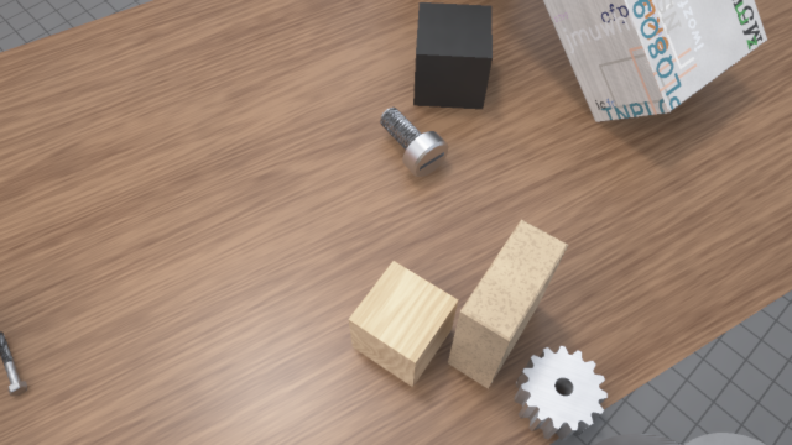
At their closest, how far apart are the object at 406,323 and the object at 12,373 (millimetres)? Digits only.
135
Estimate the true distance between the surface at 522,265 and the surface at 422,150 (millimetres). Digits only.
94
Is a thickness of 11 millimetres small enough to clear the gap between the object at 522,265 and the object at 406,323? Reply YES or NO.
NO
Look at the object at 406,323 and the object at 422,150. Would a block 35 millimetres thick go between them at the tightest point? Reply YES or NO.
YES
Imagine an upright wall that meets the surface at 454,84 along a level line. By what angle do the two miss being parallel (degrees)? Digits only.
0
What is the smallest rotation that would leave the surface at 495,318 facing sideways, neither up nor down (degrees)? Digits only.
90
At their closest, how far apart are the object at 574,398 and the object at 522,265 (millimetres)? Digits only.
8
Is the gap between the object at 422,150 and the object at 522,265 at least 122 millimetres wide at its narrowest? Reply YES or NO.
NO
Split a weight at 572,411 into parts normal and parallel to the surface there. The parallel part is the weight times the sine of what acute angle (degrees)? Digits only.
0
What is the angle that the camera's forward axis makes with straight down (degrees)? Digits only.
31
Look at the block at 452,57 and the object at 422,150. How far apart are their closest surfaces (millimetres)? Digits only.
16
